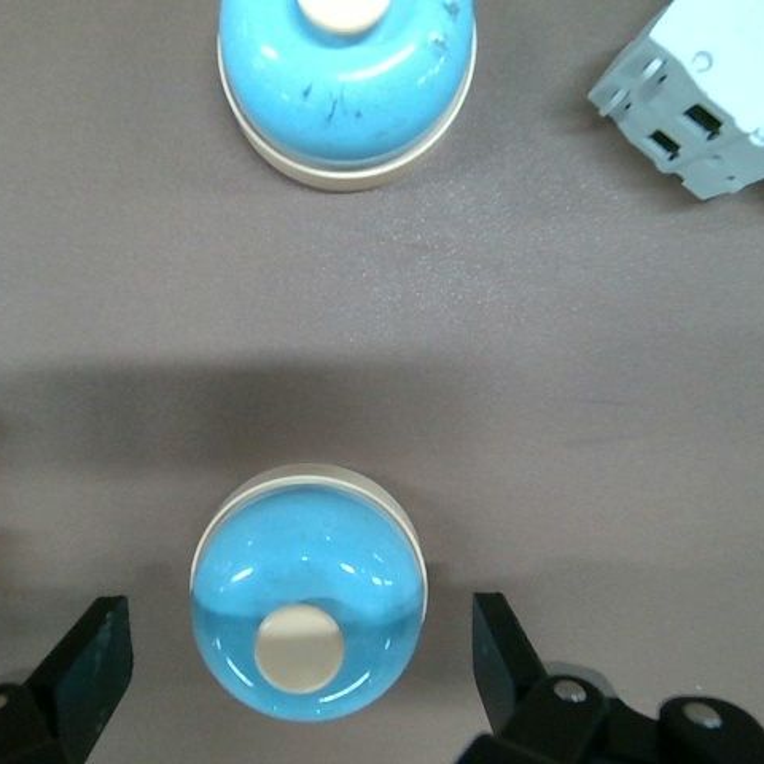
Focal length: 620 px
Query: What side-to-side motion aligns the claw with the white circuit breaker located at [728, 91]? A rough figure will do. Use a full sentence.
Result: Centering the tool tip on the white circuit breaker located at [728, 91] calls for a sideways translation of 9 centimeters right.
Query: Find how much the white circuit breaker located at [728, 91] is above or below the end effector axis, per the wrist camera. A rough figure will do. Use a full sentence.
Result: In the gripper's frame, the white circuit breaker located at [728, 91] sits relative to its pointing line, up or down, at 12 centimeters up.
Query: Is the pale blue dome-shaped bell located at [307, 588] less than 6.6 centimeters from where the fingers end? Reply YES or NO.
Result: YES.
